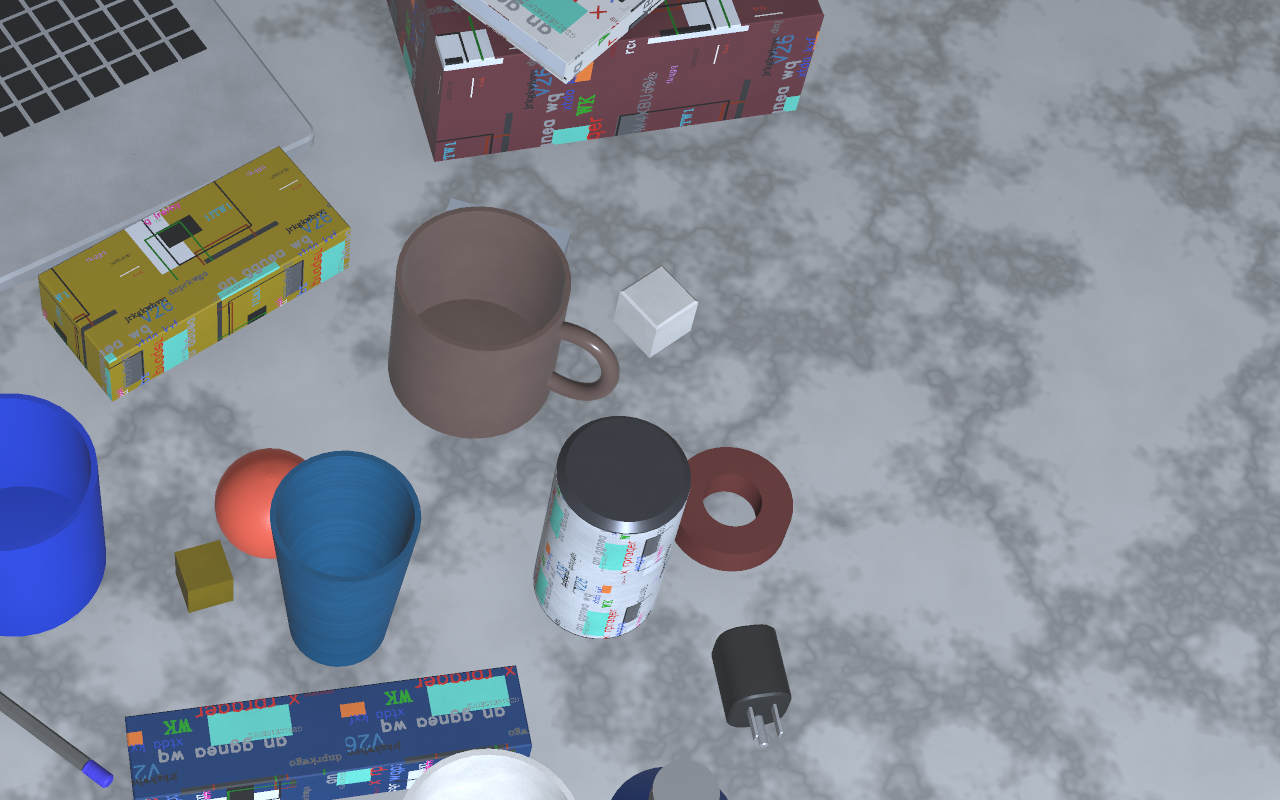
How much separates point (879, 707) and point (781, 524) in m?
0.110

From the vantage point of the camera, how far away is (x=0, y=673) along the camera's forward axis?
1.228 metres

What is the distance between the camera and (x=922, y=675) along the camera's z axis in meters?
1.298

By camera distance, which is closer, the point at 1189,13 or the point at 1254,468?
the point at 1254,468

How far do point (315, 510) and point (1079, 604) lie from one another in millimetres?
417

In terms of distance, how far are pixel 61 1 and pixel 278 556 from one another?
1.439ft

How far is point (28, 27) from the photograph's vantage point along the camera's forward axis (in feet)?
4.681

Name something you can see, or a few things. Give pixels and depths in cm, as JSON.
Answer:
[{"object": "box", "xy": [325, 739], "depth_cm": 119.6}, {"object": "plug", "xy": [751, 679], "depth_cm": 124.0}]

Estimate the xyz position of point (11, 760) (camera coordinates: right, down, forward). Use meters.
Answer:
(-0.307, 0.176, 1.205)

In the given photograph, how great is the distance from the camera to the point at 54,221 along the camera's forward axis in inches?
53.53

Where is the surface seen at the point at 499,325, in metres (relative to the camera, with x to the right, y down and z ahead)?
(-0.078, -0.041, 1.373)

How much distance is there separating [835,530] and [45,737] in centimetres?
42.8

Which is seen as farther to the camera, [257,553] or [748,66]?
[748,66]

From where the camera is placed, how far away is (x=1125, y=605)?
1.337 metres

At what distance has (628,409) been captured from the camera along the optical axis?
53.54 inches

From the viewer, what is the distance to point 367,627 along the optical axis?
1.216 meters

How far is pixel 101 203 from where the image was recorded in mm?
1370

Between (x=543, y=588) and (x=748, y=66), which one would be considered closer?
(x=543, y=588)
